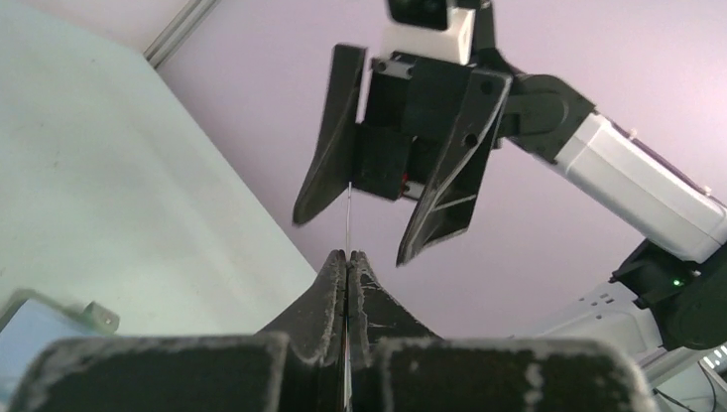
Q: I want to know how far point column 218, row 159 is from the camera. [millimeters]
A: 757 millimeters.
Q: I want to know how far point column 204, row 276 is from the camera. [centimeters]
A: 48.9 centimeters.
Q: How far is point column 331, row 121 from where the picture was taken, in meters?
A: 0.268 meters.
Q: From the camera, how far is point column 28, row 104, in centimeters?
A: 44.6 centimeters.
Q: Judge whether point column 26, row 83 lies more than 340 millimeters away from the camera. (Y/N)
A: Y.
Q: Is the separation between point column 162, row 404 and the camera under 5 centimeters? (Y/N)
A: Y.
